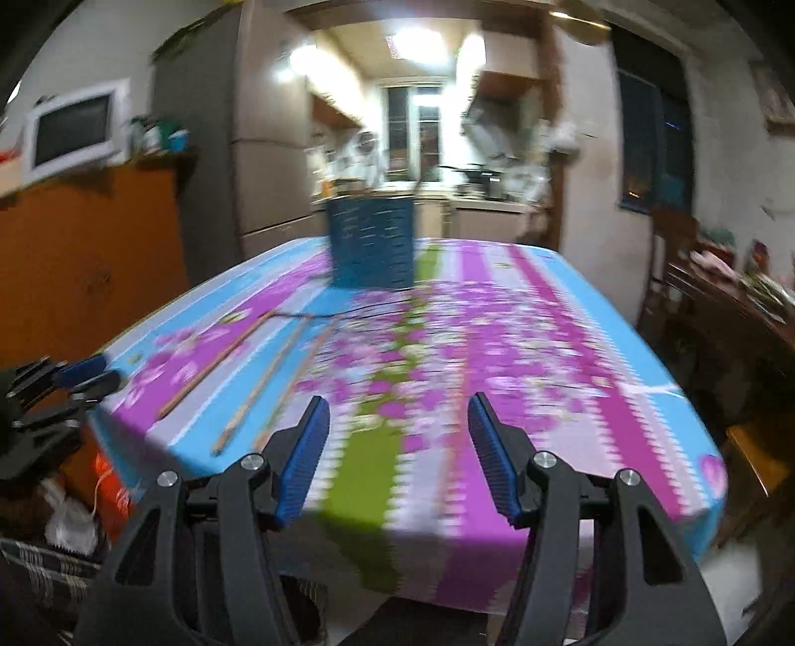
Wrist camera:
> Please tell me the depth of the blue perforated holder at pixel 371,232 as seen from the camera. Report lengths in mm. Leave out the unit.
422
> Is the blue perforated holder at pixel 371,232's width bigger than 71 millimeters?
yes
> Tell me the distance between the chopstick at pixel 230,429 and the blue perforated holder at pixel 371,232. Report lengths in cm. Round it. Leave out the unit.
32
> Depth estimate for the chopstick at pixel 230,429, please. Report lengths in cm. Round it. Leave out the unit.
20
